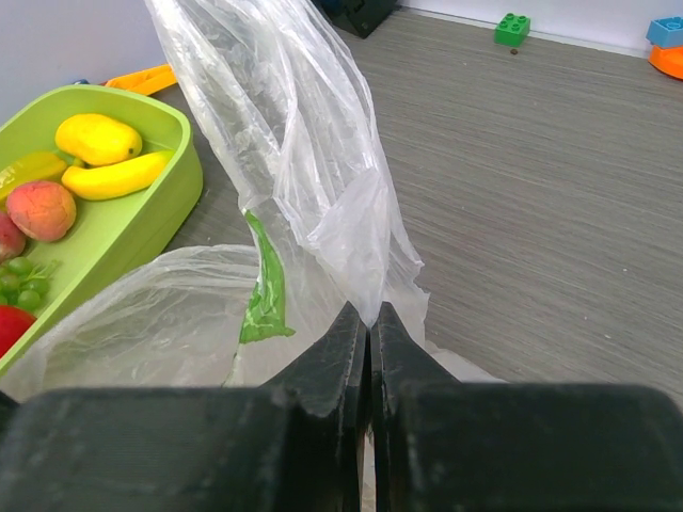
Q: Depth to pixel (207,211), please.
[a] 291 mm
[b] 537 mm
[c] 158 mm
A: b
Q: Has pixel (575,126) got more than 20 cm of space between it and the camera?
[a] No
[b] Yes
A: b
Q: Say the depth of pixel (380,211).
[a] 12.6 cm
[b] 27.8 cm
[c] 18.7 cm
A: a
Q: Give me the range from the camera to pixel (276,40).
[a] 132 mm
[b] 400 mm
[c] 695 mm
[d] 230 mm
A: a
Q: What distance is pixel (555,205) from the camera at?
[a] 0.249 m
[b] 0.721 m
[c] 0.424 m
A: c
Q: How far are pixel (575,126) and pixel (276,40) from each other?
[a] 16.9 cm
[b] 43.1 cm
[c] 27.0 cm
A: b
